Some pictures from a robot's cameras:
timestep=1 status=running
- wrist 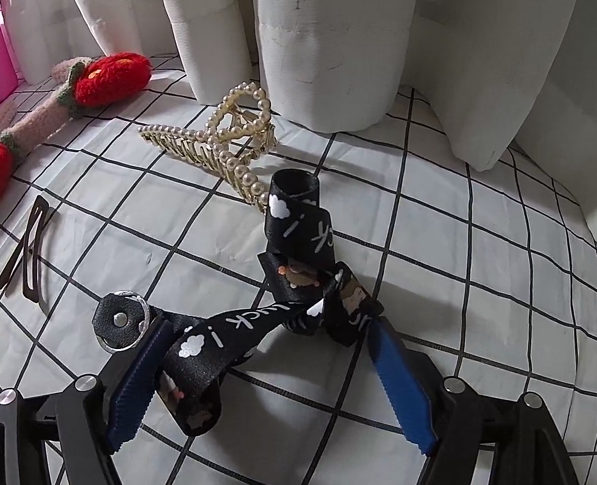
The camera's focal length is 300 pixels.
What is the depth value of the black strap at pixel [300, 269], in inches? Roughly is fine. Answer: 4 inches
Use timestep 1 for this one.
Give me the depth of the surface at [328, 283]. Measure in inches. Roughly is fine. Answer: 4 inches
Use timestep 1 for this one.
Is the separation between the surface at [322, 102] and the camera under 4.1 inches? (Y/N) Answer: N
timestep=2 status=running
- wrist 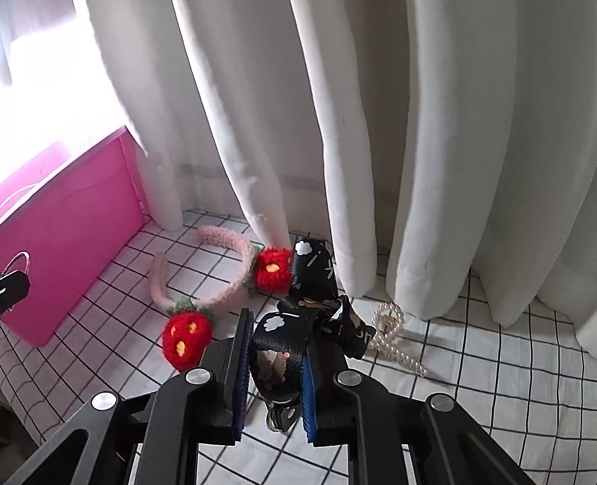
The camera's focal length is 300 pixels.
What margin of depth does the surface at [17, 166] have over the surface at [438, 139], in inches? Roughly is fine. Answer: 7 inches
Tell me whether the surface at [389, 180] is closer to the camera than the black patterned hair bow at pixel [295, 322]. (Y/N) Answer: N
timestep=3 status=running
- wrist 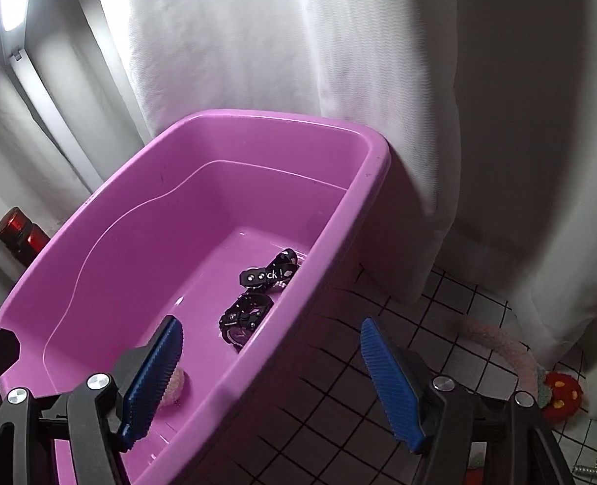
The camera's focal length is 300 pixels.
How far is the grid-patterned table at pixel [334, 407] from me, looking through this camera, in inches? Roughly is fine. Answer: 11 inches
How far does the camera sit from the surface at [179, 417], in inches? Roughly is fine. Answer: 11 inches
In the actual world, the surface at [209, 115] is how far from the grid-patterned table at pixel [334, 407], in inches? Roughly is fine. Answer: 14 inches
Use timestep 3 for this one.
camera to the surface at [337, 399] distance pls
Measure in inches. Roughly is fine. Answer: 11 inches
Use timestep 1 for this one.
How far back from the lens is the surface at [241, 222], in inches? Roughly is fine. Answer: 6 inches
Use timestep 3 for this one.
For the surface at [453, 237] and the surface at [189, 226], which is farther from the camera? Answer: the surface at [189, 226]
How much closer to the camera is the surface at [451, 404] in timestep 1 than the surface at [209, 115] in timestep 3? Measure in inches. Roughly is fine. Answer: 10 inches
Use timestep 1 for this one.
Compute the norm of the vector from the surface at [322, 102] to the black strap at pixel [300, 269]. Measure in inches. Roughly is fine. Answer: 4 inches
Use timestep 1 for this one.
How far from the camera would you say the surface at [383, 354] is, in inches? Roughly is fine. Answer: 4 inches
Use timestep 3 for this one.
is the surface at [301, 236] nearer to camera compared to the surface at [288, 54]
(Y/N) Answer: N
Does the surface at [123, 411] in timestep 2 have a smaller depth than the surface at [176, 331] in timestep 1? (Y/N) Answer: Y
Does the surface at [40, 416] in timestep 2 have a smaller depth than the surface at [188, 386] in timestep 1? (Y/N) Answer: N
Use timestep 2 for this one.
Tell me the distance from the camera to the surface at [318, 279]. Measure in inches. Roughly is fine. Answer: 6 inches
